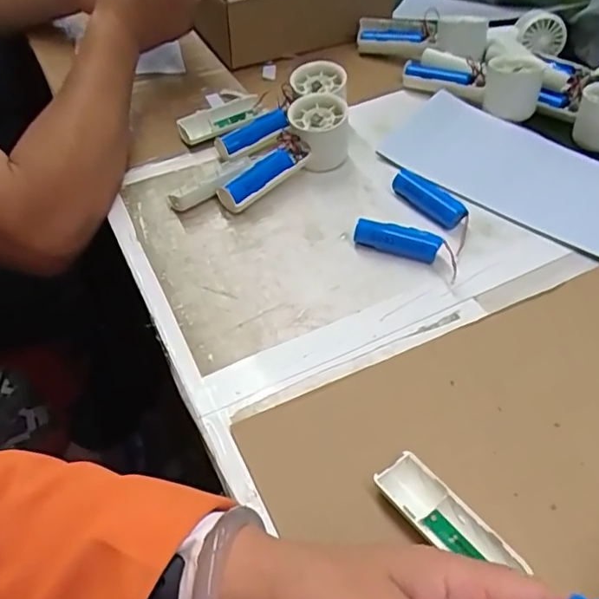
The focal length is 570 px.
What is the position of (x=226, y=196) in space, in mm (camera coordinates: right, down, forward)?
(-67, -95, 520)

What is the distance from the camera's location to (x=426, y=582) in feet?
0.74

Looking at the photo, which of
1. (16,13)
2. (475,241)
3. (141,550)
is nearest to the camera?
(141,550)

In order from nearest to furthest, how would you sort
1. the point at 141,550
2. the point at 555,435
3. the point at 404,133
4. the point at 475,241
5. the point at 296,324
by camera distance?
the point at 141,550 < the point at 555,435 < the point at 296,324 < the point at 475,241 < the point at 404,133

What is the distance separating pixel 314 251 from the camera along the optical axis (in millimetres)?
495

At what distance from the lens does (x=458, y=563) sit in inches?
9.10

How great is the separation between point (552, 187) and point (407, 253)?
216mm

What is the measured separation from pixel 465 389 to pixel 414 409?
0.04 metres

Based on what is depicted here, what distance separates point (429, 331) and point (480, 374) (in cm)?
5.2

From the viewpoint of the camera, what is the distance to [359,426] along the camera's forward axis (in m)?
0.41

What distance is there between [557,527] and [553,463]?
0.04 m

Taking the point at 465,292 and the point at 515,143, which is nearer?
the point at 465,292

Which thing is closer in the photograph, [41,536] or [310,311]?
[41,536]

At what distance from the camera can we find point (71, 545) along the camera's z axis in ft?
0.86

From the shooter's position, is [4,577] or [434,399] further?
[434,399]

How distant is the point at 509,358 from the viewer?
41.7 cm

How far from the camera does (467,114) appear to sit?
604mm

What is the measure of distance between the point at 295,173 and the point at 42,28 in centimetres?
41.7

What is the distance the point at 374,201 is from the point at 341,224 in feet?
0.18

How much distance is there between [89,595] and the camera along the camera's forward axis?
0.25 meters

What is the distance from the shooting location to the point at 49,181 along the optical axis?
1.475 feet

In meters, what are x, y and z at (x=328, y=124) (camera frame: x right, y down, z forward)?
(0.028, -0.169, 0.547)

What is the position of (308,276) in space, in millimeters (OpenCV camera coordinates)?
(7, -20, 477)
